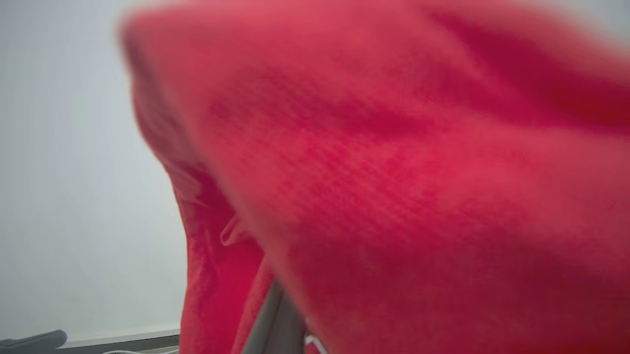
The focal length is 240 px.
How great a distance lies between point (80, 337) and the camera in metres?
0.71

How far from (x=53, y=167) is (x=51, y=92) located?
0.599ft

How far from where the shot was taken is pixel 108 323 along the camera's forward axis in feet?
2.34

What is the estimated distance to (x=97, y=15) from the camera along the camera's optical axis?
523mm

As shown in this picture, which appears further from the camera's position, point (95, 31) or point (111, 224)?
point (111, 224)

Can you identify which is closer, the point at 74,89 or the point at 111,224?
the point at 74,89

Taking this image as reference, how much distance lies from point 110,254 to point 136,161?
0.929 ft

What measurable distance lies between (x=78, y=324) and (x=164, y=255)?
0.35 meters

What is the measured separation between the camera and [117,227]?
64.8cm

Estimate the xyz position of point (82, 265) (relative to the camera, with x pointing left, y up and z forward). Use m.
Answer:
(0.645, -0.199, 0.653)

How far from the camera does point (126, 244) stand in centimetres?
66.4

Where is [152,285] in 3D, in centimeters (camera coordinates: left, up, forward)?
(47.9, -27.0, 71.0)

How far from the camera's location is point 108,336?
723mm

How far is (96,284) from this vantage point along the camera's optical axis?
0.68 meters

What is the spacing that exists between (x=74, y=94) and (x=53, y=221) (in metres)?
0.34

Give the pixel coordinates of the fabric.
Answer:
(394, 172)

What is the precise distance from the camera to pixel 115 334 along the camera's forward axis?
0.73 meters
